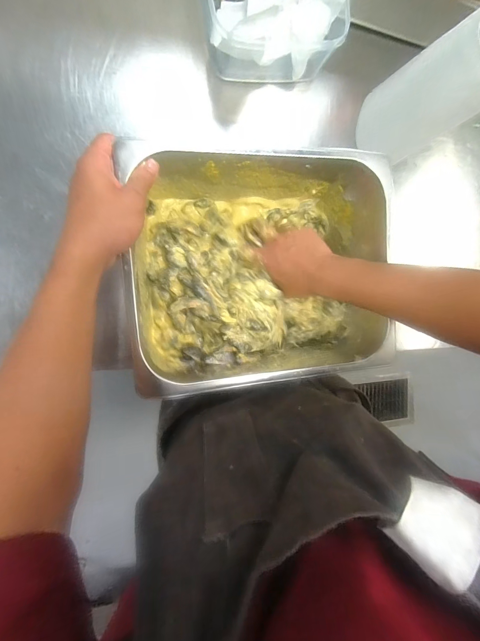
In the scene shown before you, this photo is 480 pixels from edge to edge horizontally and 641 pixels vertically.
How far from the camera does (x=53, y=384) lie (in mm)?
235

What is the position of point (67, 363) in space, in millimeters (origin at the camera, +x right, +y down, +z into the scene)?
(-146, 37, 247)

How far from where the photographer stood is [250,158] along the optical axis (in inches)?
12.98

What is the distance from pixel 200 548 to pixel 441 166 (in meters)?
0.794

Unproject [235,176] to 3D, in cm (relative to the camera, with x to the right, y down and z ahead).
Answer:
(-0.6, -17.8, 35.9)

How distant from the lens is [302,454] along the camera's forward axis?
226 millimetres

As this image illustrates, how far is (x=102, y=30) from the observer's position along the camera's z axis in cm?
40.7

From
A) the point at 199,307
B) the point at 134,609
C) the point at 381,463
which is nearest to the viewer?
the point at 134,609

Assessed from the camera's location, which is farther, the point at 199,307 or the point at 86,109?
the point at 86,109

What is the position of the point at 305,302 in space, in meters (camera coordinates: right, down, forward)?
(0.099, -0.028, 0.444)

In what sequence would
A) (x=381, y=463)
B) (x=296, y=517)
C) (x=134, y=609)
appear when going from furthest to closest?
(x=381, y=463) > (x=134, y=609) > (x=296, y=517)

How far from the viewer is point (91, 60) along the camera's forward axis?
0.406 meters

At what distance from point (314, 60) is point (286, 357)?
18.58 inches

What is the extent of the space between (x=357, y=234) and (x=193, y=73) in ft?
1.208

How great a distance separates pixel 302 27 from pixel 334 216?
0.289m

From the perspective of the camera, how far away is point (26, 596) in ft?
0.577

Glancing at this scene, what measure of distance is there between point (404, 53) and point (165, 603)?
0.780 metres

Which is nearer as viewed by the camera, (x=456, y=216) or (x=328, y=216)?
(x=328, y=216)

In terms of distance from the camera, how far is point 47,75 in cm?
39.5

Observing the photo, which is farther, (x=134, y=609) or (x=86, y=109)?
(x=86, y=109)

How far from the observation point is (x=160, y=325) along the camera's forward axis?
0.375m

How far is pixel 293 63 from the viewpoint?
451mm

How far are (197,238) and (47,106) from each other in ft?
0.876
